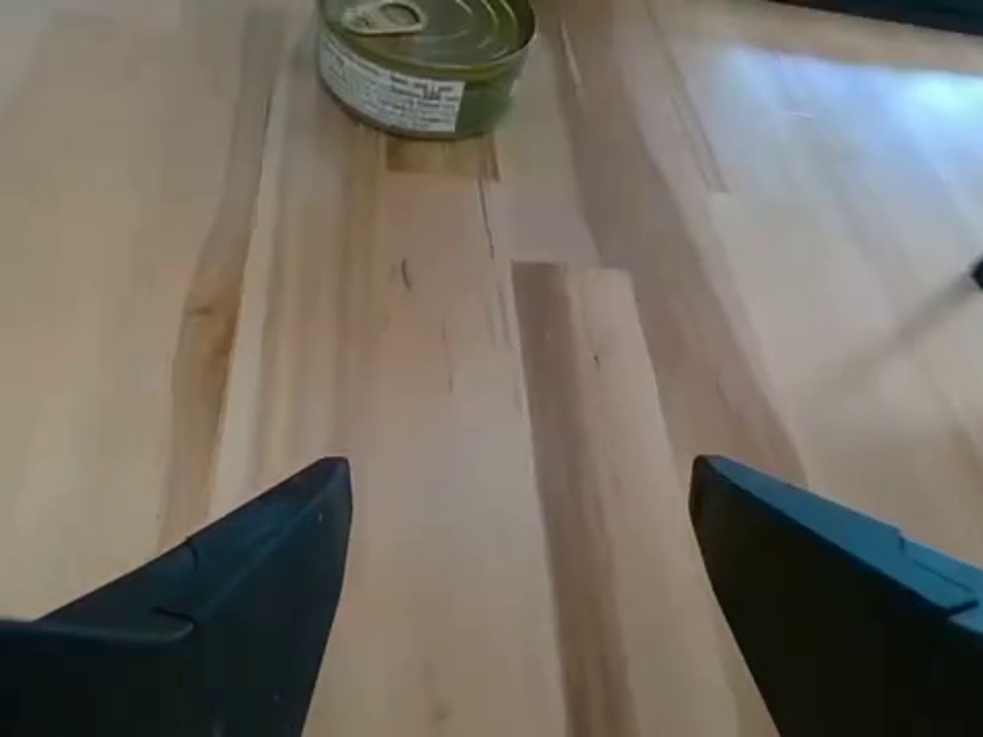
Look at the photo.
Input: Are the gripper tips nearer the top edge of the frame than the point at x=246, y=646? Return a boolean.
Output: True
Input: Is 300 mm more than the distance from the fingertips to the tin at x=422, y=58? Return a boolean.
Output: True
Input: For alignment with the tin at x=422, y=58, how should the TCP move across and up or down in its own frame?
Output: 27 mm to the left, then 77 mm up
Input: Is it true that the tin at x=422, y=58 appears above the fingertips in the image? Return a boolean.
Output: True
